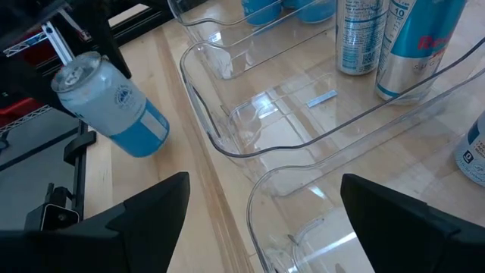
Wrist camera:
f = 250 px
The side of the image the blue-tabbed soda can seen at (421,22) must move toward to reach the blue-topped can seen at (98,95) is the left.
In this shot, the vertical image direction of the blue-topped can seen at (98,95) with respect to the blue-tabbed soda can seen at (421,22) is down.
